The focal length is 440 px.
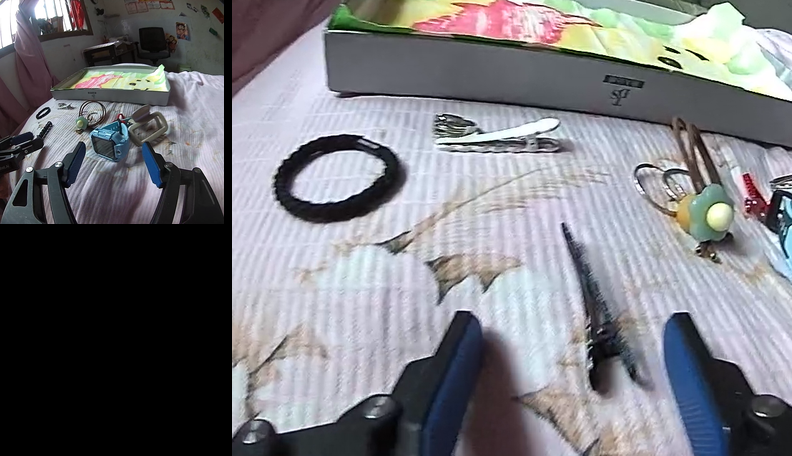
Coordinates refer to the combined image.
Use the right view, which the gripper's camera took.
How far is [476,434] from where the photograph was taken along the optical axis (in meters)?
0.11

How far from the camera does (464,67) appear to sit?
0.709 ft

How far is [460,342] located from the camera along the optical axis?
103mm

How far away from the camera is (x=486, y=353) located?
0.12 metres

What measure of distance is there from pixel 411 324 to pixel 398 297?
0.034 feet

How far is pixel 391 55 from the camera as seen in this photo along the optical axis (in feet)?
0.68

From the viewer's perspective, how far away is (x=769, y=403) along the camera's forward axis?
0.229 feet

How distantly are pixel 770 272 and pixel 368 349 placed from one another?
0.16 metres

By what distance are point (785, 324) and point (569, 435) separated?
0.298ft

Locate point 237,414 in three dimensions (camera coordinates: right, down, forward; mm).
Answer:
(-84, 55, 105)

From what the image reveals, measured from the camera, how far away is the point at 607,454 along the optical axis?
0.10 metres

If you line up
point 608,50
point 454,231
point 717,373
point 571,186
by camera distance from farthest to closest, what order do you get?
point 608,50
point 571,186
point 454,231
point 717,373

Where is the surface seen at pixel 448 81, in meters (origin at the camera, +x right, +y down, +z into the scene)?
(-0.035, -0.077, 0.222)

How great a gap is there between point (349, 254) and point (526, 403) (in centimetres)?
7.6

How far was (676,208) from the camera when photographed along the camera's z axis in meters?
0.19

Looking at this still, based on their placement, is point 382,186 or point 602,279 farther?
point 382,186
